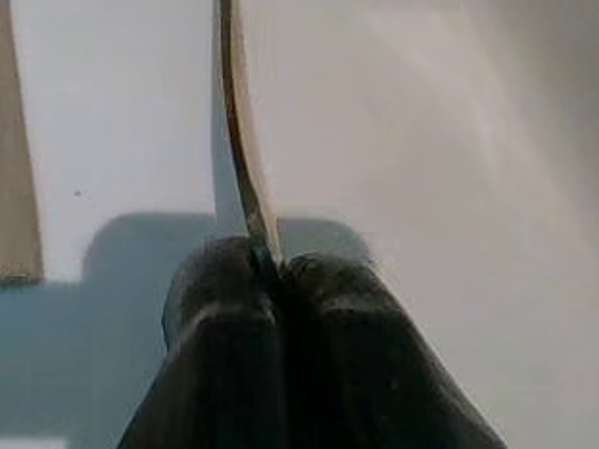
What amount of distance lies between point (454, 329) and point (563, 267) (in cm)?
2.4

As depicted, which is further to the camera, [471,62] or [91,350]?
[471,62]

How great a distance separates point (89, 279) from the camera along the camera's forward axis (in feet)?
0.38

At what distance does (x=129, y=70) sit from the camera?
0.471 feet

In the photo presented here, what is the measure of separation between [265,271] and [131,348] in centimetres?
2.5

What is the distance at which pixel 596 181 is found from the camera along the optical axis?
14.2cm

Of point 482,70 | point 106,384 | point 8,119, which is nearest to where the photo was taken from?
point 106,384

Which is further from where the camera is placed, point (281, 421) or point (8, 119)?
point (8, 119)

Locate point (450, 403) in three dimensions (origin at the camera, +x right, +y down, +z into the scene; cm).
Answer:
(1.3, 1.5, 6.8)

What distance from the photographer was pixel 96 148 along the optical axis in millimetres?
131

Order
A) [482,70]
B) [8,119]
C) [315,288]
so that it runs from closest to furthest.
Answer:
[315,288]
[8,119]
[482,70]

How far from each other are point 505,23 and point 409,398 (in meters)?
0.12

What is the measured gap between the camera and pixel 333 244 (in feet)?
0.42

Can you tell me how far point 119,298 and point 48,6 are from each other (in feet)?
0.22

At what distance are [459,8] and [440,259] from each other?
6.7 cm

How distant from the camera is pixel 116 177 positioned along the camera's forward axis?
128mm

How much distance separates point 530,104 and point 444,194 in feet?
0.10

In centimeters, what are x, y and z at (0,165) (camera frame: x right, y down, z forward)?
(-5.0, -1.0, 12.3)

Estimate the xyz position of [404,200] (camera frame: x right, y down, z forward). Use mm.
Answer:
(18, -4, 138)

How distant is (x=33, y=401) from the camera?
0.10m

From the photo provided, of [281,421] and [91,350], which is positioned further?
[91,350]

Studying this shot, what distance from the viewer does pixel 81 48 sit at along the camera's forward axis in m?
0.14

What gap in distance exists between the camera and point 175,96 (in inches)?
5.59
